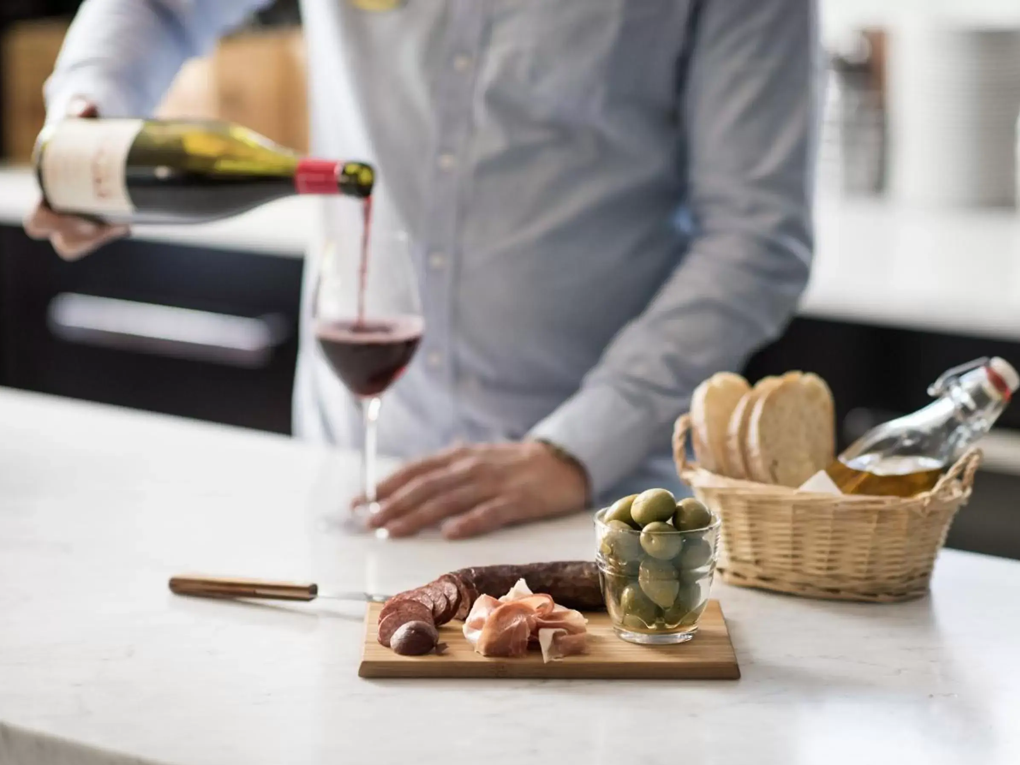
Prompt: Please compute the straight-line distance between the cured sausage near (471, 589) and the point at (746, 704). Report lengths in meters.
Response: 0.24 meters

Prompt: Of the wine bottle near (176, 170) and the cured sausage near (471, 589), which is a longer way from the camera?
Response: The wine bottle

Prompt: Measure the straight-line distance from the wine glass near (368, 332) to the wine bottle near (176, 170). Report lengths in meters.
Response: 0.26 meters

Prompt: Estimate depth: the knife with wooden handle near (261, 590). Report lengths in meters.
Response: 1.87 meters

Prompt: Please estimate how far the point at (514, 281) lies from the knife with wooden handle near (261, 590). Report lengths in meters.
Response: 0.67 meters

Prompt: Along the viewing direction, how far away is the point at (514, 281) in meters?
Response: 2.46 meters

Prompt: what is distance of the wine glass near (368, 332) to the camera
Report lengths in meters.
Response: 2.02 meters

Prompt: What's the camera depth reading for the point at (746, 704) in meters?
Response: 1.69 meters

